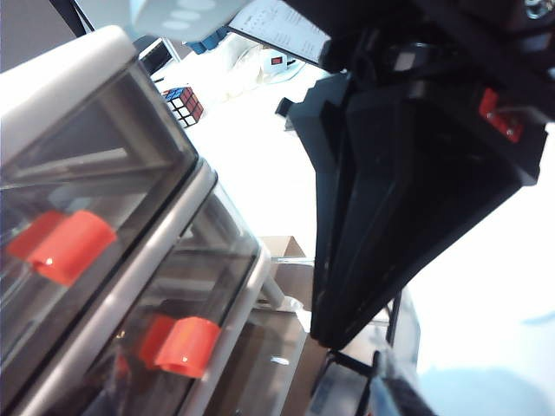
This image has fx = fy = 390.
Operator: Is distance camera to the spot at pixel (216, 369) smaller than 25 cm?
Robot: Yes
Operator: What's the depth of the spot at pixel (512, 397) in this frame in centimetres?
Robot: 22.6 cm
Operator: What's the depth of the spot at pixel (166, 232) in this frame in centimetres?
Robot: 12.5 cm
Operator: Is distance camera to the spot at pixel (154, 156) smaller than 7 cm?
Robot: No
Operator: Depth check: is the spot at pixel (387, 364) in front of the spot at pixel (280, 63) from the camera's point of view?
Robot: Yes
